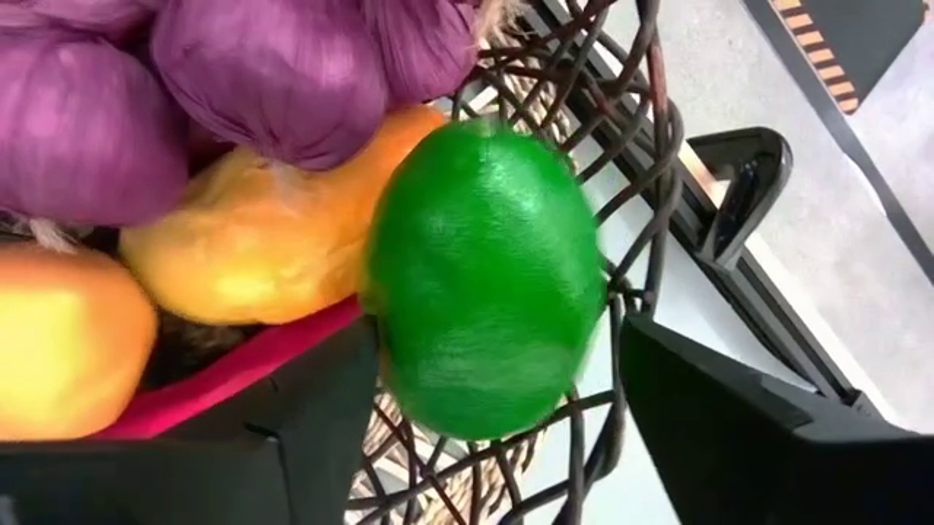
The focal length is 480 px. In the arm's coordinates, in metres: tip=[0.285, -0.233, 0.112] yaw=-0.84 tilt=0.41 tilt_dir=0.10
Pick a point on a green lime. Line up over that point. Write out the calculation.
Green lime: at (489, 277)
Where the gripper would land: (510, 338)
Offset right in the picture ≈ -0.006 m
Offset up in the picture ≈ 0.015 m
Picture right, in the arm's axes = (cos(yaw), sin(yaw)) = (cos(-0.84), sin(-0.84)) = (0.667, -0.745)
Picture up, in the arm's axes = (-sin(yaw), cos(yaw)) = (0.745, 0.667)
Move = offset right * picture right + offset up * picture up = -0.006 * (0.667, -0.745) + 0.015 * (0.745, 0.667) = (0.007, 0.014) m
Goal = tip + move = (0.285, -0.233) + (0.007, 0.014) = (0.292, -0.219) m
Length of the move = sqrt(0.007^2 + 0.014^2) = 0.016 m
Already lined up (within 0.02 m)? 0.016 < 0.02, so yes
